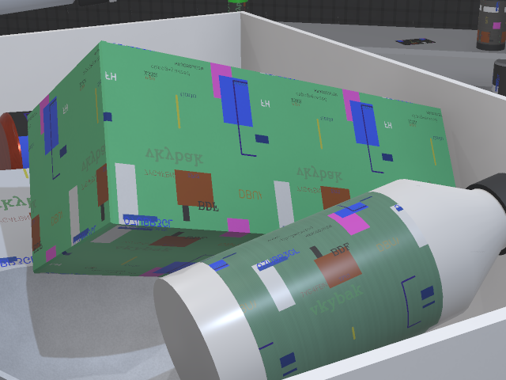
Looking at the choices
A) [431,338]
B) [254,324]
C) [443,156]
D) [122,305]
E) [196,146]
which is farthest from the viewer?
[443,156]

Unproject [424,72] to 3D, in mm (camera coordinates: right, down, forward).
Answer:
(86, -59, 429)

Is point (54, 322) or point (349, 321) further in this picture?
point (54, 322)

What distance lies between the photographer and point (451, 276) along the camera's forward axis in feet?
0.970

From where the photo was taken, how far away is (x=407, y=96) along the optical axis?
0.443m

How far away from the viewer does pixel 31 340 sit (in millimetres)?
348

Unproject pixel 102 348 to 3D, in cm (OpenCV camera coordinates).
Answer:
(-6.5, 6.8, 36.6)

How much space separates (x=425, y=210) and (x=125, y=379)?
14.7cm

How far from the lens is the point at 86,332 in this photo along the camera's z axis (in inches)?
14.45

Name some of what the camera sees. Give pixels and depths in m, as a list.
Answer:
- bottle (334,282): 0.279 m

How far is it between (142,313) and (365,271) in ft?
0.433

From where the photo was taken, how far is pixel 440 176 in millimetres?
403

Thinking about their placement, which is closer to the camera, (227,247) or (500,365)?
(500,365)

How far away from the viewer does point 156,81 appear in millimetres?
324

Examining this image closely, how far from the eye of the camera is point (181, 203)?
31.3 centimetres

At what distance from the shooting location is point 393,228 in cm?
29.3

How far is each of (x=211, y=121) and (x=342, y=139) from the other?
6.8cm

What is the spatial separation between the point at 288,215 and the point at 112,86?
86mm
